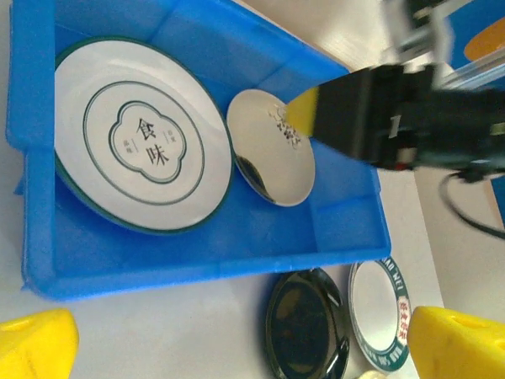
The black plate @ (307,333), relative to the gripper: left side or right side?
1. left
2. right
2. right

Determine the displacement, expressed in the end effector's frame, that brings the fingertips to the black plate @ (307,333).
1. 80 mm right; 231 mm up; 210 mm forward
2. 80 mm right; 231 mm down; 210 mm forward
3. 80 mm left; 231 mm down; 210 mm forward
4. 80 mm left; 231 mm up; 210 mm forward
2. 80 mm right; 231 mm down; 210 mm forward

